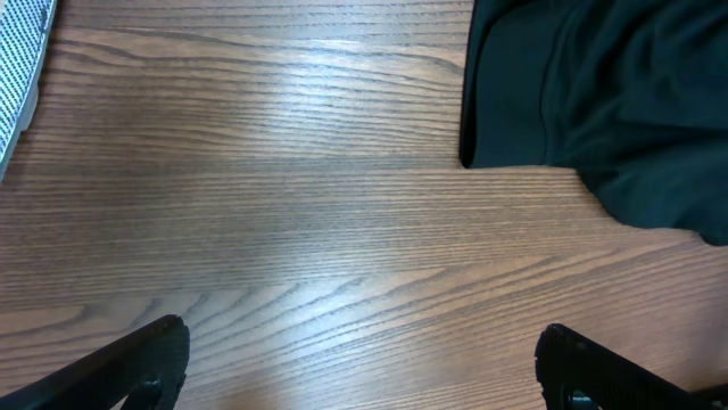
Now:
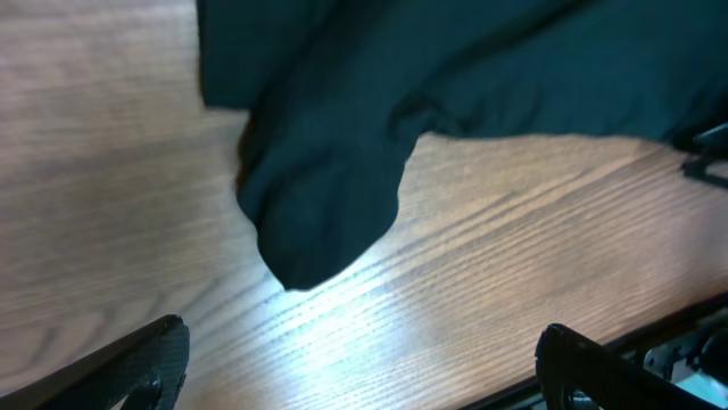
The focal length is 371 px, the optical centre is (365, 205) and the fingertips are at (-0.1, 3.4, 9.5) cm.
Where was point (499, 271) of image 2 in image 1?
[529, 325]
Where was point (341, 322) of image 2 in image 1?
[387, 345]
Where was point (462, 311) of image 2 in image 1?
[490, 355]
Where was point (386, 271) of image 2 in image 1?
[437, 306]
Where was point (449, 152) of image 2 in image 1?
[511, 212]
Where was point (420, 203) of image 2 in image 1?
[478, 250]
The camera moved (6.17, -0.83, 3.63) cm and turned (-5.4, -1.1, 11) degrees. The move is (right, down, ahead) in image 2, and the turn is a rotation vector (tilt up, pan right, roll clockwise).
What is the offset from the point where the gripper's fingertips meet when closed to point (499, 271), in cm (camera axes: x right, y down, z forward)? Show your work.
Same point in image 1: (529, 325)
Lens distortion: small
Corrected for the turn = (529, 325) rotated by (5.4, 1.1, -11) degrees = (550, 255)
Parallax in x = 550 − 499 = 51 px
Pixels from centre = 550 − 365 = 185 px
Depth = (focal length × move right − pixels from centre × move ahead) ÷ parallax = (371 × 6.17 − 185 × 3.63) ÷ 51 = (2289.07 − 671.55) ÷ 51 = 1617.52 ÷ 51 = 31.7 cm
Right of the camera = (x − centre x) × depth ÷ focal length = (499 − 365) × 31.7 ÷ 371 = 11.4 cm
Down from the camera = (y − centre y) × depth ÷ focal length = (271 − 205) × 31.7 ÷ 371 = 5.6 cm
From the fingertips = (right, down, depth) − fingertips = (11.4, 5.6, 31.7) − (-0.1, 3.4, 9.5) = (11.5, 2.2, 22.2) cm
If I closed now, would that point be between the fingertips? no
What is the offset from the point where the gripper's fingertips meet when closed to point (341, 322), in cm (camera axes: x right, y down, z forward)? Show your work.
Same point in image 1: (387, 345)
Lens distortion: small
Corrected for the turn = (387, 345) rotated by (5.4, 1.1, -11) degrees = (416, 300)
Parallax in x = 416 − 341 = 75 px
Pixels from centre = 416 − 365 = 51 px
Depth = (focal length × move right − pixels from centre × move ahead) ÷ parallax = (371 × 6.17 − 51 × 3.63) ÷ 75 = (2289.07 − 185.13) ÷ 75 = 2103.94 ÷ 75 = 28.1 cm
Right of the camera = (x − centre x) × depth ÷ focal length = (341 − 365) × 28.1 ÷ 371 = -1.8 cm
Down from the camera = (y − centre y) × depth ÷ focal length = (322 − 205) × 28.1 ÷ 371 = 8.9 cm
From the fingertips = (right, down, depth) − fingertips = (-1.8, 8.9, 28.1) − (-0.1, 3.4, 9.5) = (-1.7, 5.5, 18.6) cm
If I closed now, would that point be between the fingertips? no
